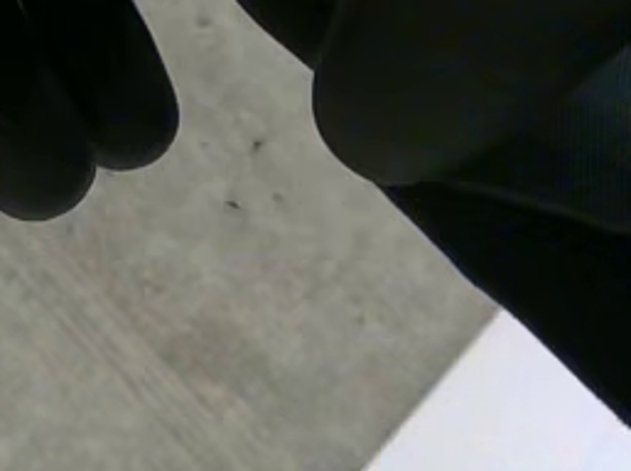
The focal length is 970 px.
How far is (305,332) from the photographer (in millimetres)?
537

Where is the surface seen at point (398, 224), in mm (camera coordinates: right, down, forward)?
(46, -6, 578)

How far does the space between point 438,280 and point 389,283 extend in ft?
0.106

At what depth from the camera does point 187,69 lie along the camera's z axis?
542 millimetres

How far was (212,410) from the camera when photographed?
504mm

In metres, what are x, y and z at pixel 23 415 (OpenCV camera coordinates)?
(-0.144, 0.090, 0.461)

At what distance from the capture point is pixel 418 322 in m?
0.569

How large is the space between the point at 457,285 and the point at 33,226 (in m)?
0.251

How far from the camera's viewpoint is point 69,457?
0.467 metres

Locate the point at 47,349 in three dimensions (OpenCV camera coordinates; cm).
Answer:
(-13.5, 5.8, 47.4)

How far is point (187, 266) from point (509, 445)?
187 millimetres

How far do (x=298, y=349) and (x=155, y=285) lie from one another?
8.7 centimetres

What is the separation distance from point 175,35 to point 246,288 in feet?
0.490

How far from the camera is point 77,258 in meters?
0.490

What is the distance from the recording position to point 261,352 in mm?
524

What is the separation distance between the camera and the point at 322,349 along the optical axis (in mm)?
539

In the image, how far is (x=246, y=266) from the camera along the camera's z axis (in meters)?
0.531
